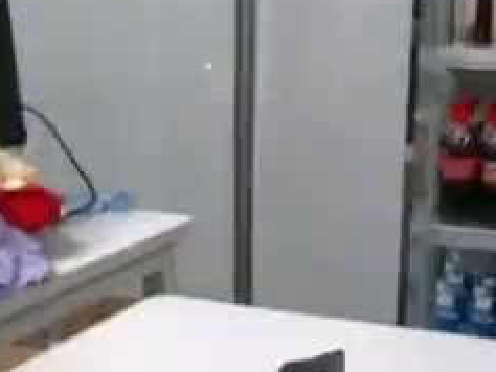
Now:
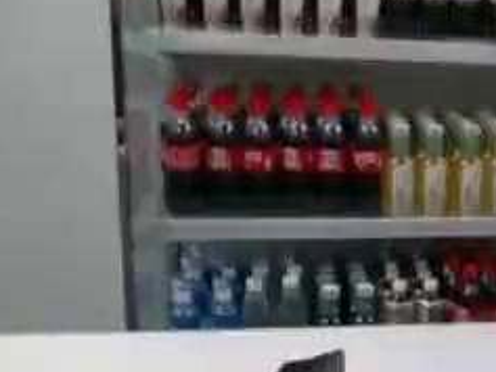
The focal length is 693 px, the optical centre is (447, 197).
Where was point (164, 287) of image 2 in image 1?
[429, 288]
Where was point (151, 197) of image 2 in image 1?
[426, 203]
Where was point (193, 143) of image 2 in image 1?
[469, 155]
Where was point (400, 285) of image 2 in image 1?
out of view
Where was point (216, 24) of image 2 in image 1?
out of view
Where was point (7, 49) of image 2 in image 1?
[315, 63]
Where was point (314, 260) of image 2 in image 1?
out of view
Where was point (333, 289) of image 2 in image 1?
out of view
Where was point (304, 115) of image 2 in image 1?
out of view
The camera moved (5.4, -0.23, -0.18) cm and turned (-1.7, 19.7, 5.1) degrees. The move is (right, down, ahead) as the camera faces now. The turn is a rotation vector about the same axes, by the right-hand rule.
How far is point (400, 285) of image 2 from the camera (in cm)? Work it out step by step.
In image 1: out of view, so can't triangulate
Depth by eye ≈ 146.6 cm
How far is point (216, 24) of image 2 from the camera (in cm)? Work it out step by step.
In image 1: out of view, so can't triangulate
Depth by eye ≈ 133.5 cm
